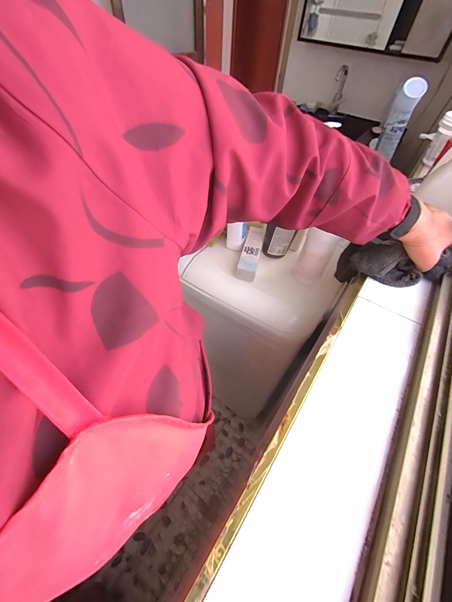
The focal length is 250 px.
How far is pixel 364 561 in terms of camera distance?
0.215m

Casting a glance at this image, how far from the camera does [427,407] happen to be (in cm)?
28.6

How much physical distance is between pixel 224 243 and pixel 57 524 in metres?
0.625

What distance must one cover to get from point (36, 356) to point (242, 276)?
19.51 inches

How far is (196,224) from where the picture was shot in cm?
19.4

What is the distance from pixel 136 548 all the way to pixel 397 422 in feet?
3.796

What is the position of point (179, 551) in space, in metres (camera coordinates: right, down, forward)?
(-0.178, 0.952, 0.957)

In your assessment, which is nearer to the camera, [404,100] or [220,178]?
[220,178]

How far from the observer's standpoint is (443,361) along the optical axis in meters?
0.322

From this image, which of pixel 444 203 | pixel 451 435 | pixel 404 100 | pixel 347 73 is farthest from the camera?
pixel 347 73

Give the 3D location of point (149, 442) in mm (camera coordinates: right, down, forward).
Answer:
(-60, 111, 197)

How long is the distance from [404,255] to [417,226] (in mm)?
76

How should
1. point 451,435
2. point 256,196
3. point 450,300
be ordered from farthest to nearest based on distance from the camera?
point 450,300
point 451,435
point 256,196

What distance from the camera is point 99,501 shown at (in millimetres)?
173

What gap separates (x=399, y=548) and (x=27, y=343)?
316mm

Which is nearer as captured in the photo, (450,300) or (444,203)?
(450,300)

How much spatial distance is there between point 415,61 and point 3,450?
208.7 centimetres

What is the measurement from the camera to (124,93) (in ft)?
0.456

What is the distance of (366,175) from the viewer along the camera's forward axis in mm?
273

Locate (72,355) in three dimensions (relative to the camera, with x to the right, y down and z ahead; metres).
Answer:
(-0.093, 0.033, 0.154)

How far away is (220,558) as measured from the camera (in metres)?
0.213

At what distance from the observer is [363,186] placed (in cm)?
27.6
